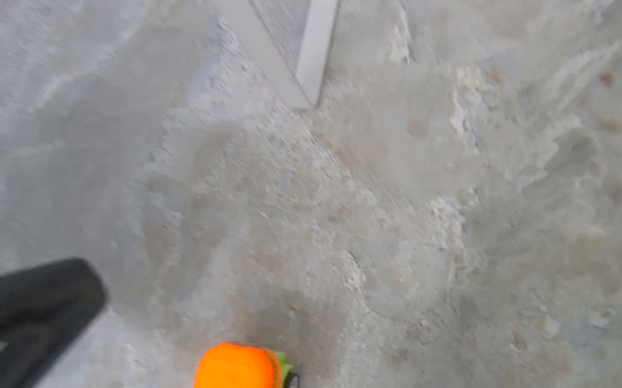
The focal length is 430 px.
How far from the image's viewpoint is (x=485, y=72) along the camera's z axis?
17.3 centimetres

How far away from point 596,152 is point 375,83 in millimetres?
89

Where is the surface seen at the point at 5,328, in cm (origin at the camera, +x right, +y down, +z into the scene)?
(-5.6, 2.4, 8.3)

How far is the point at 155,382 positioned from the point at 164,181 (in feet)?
0.27

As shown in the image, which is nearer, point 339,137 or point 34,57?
point 339,137

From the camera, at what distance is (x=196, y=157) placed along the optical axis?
199 mm

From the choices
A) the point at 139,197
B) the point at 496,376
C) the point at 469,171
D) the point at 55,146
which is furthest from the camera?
the point at 55,146

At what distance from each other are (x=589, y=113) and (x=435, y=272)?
8.0cm

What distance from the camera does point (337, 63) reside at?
19.2 cm

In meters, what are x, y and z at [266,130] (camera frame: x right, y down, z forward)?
(-0.018, -0.024, 0.193)

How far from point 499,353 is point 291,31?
0.15m

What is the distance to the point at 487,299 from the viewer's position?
0.15m

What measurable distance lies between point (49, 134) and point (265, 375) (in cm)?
16.4

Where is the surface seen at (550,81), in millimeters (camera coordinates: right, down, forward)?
(93, -40, 165)

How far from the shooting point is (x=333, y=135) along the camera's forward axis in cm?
18.4

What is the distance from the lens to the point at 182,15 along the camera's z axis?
221 millimetres

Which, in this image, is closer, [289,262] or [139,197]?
[289,262]

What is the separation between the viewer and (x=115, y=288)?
19.4cm

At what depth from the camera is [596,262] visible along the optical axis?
0.14m

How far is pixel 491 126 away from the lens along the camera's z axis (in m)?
0.17

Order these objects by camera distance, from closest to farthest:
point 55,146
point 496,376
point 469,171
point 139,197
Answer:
point 496,376 < point 469,171 < point 139,197 < point 55,146

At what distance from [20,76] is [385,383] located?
0.23 m

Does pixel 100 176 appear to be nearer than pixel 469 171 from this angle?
No
